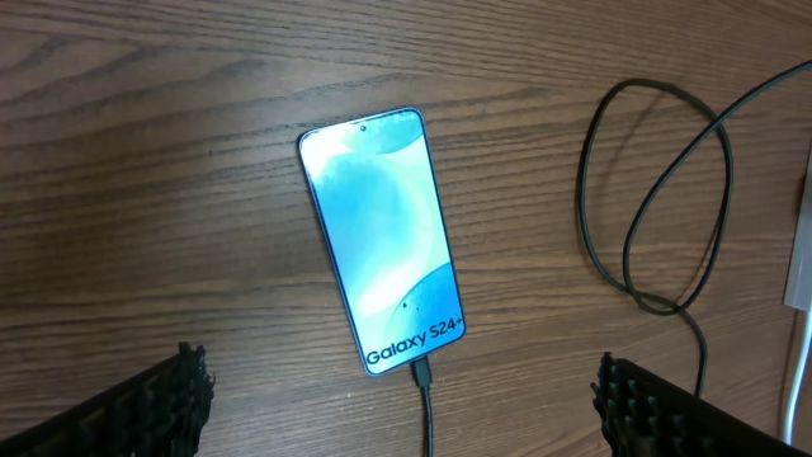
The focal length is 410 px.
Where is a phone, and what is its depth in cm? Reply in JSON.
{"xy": [364, 154], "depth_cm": 23.7}
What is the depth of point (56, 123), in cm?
18.9
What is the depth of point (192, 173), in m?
0.21
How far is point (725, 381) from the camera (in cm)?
43.8
